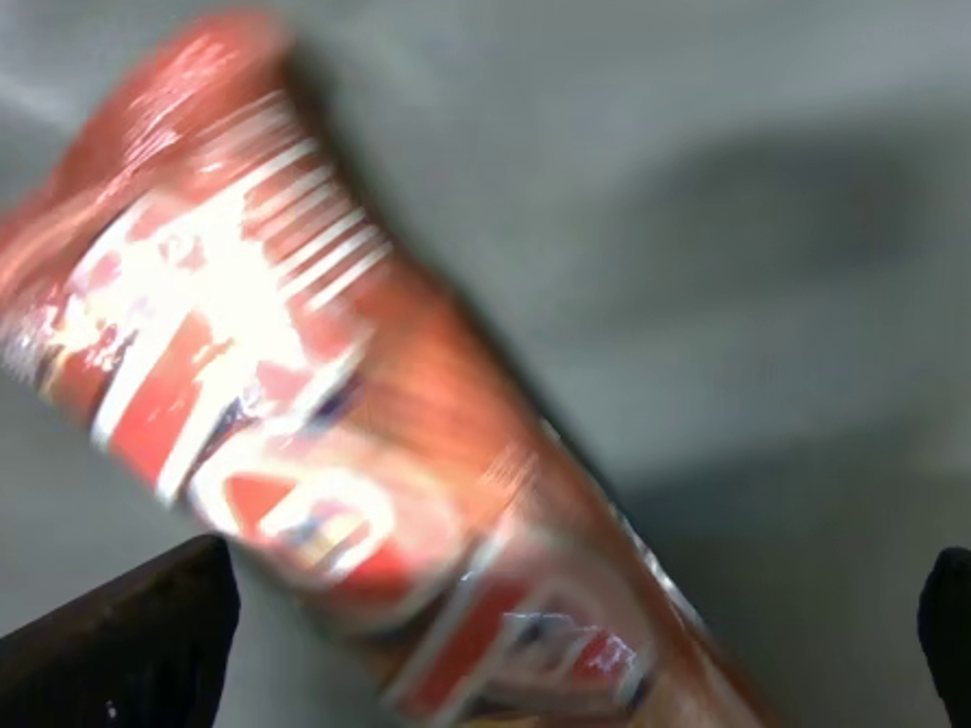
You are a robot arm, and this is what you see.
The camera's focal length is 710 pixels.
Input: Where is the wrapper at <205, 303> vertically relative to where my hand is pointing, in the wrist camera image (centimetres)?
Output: 3.8 up
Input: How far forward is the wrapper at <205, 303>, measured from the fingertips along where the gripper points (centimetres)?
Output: 0.7
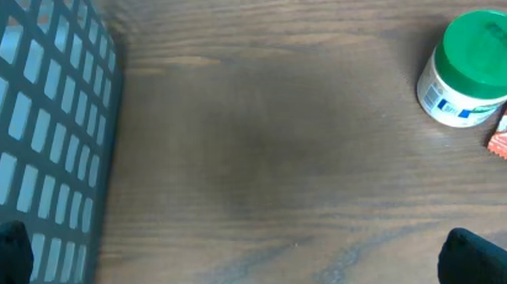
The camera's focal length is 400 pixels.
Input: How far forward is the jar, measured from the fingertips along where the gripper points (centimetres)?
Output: 20.4
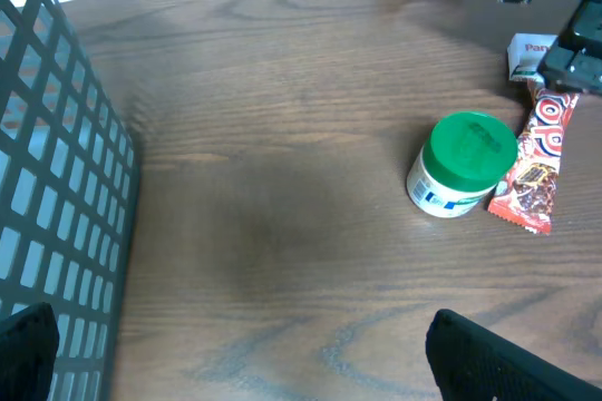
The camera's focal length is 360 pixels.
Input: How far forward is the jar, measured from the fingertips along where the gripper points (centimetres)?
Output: 20.1
